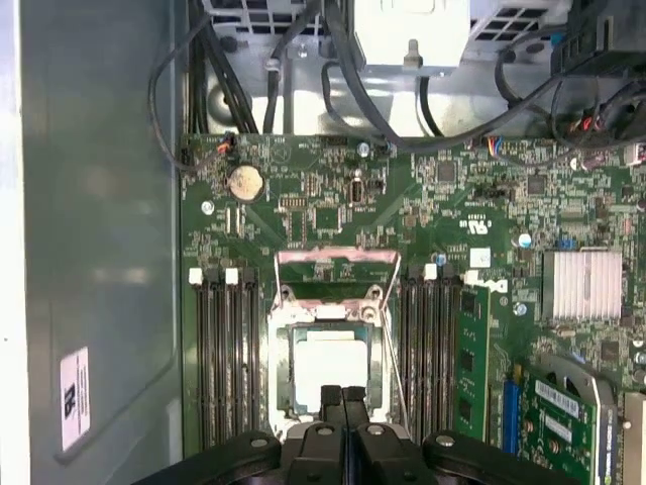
Query: I want to know how far the point at (x=507, y=192) is from the camera. Report lengths in cm. Tell me briefly.
Result: Roughly 24.9 centimeters.
Query: What's the camera's distance to the point at (x=348, y=25) (cm)? Tell me briefly.
Result: Close to 17.1 centimeters.
Query: For this photo, is the point at (x=87, y=353) or the point at (x=278, y=189) closer to the camera? Tell me briefly.
Result: The point at (x=87, y=353) is closest.
Query: Pick the nearer of the point at (x=138, y=259) and the point at (x=323, y=295). Tell me briefly.
Result: The point at (x=138, y=259).
Query: In the actual world, the point at (x=138, y=259) is how far from the point at (x=323, y=295) (cm)? Tell me briefly.
Result: Just about 10.8 centimeters.
Query: Depth to the point at (x=85, y=77), please. Report lengths in cm. Tell me briefly.
Result: It's roughly 13.3 centimeters from the lens.
Query: The point at (x=348, y=25) from the point at (x=87, y=353), distance (cm)? Tell me briefly.
Result: Straight line: 16.6 centimeters.
Query: Report the point-to-point distance between the point at (x=278, y=189) and the point at (x=85, y=77). Report lengths in cm. Tell me briefly.
Result: About 12.5 centimeters.
